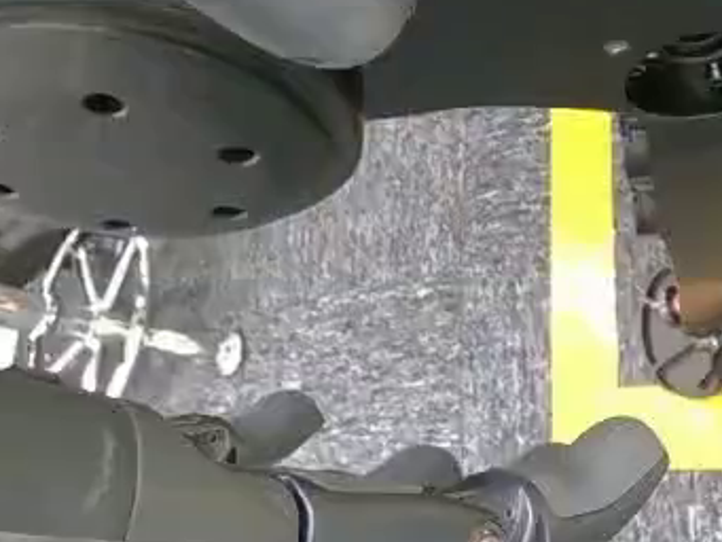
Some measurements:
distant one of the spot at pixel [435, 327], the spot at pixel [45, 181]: The spot at pixel [435, 327].
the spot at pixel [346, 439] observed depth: 103.1 cm.
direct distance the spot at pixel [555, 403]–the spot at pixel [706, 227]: 43.6 cm.
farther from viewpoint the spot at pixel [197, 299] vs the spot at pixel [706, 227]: The spot at pixel [197, 299].
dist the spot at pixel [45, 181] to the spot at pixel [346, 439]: 81.8 cm.
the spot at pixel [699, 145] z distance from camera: 35.0 cm.
